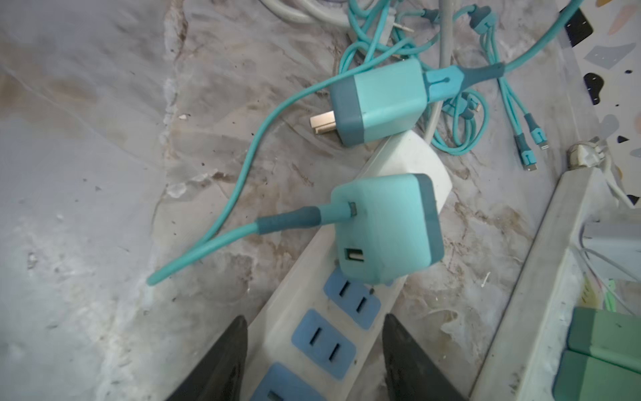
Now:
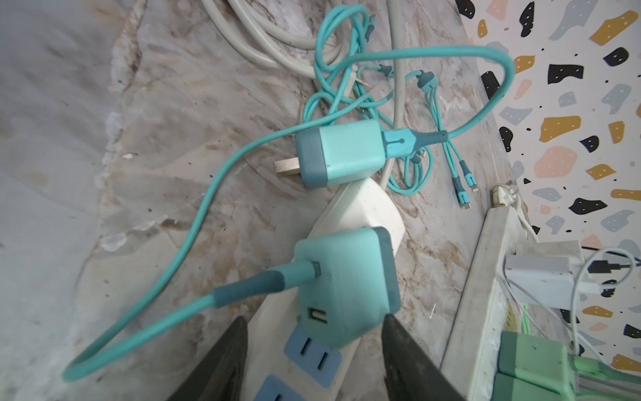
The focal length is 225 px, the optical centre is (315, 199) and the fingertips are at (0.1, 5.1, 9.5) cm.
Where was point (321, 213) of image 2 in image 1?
[359, 171]
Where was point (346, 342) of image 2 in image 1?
[383, 278]
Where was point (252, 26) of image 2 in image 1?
out of view
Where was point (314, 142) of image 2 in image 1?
[348, 89]
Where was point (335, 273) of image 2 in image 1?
[371, 211]
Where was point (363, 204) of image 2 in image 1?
[403, 157]
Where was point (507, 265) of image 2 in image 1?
[586, 234]
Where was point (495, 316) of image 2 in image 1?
[566, 289]
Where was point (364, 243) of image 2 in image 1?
[403, 187]
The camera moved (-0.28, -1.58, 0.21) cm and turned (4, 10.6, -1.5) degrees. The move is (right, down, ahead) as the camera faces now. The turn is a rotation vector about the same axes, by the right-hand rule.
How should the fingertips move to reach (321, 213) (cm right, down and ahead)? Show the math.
Same point in image 1: (359, 171)
Lens distortion: small, but non-square pixels can throw off triangulation
Depth: about 15.5 cm
Right of the camera = (x - centre x) * depth / focal length = (321 - 315) * 15.5 / 225 = 0.4 cm
Down from the camera = (y - centre y) * depth / focal length = (213 - 199) * 15.5 / 225 = 1.0 cm
Offset = (right, down, depth) - fingertips = (0.4, 1.0, 15.5) - (0.1, 5.1, 9.5) = (0.3, -4.1, 6.0) cm
Between the fingers? no
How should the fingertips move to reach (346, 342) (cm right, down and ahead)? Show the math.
Same point in image 1: (383, 278)
Lens distortion: small, but non-square pixels can throw off triangulation
Depth: about 8.9 cm
Right of the camera: about 1.2 cm
Down from the camera: about 5.3 cm
Offset = (right, down, depth) - fingertips = (1.2, 5.3, 8.9) - (0.1, 5.1, 9.5) = (1.1, 0.2, -0.6) cm
Between the fingers? yes
